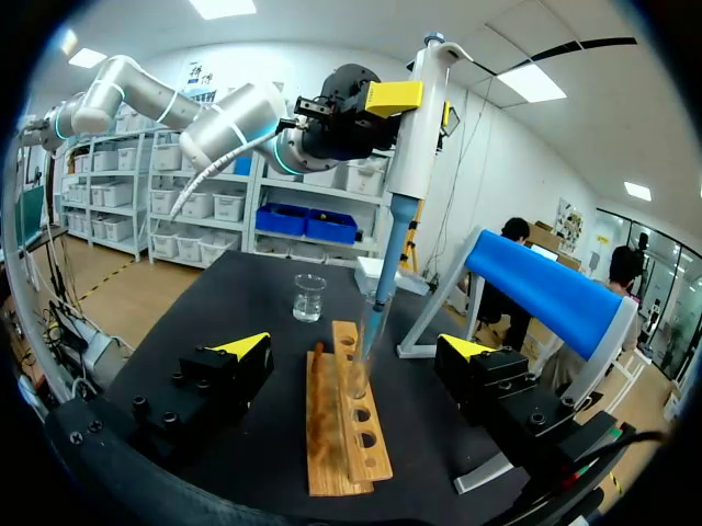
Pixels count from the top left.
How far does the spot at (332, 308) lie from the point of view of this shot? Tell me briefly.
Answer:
21.1 inches.
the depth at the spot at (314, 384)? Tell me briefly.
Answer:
Looks like 10.8 inches.
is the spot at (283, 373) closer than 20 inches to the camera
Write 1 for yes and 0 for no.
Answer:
1
